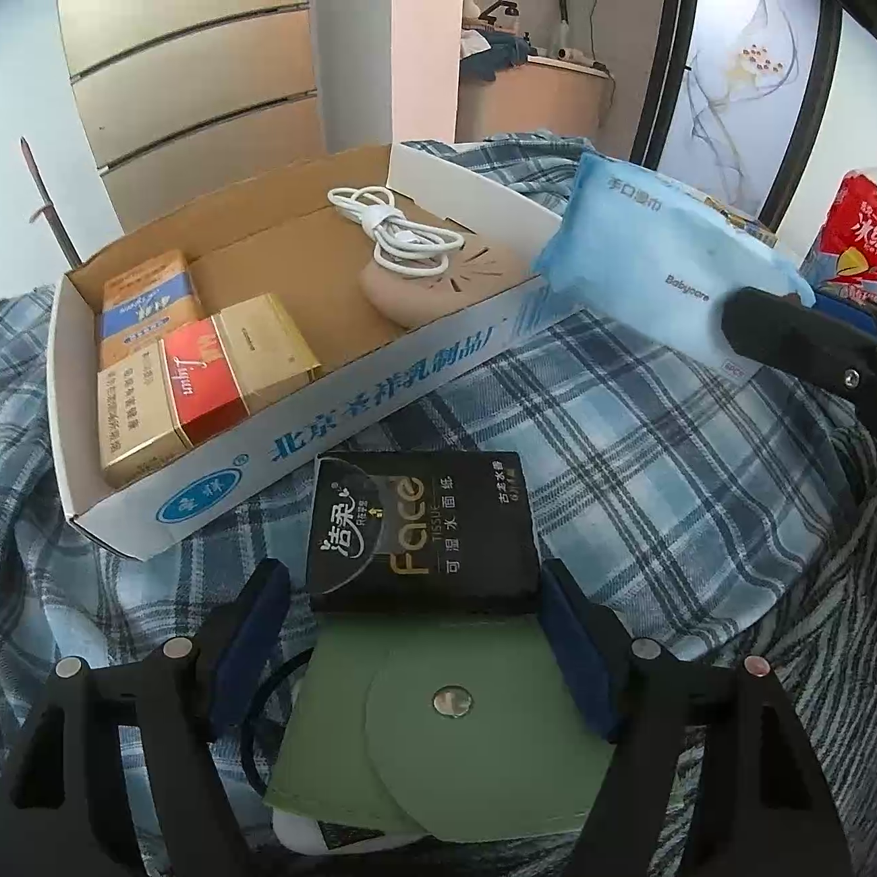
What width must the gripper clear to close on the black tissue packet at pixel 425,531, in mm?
61mm, roughly.
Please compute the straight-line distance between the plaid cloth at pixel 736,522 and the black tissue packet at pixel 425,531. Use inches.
They're about 5.4in apart.
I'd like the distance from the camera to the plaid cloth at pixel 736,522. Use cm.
The plaid cloth at pixel 736,522 sits about 13.5cm away.
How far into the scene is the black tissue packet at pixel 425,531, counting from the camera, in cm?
The camera is 11.0cm from the black tissue packet at pixel 425,531.
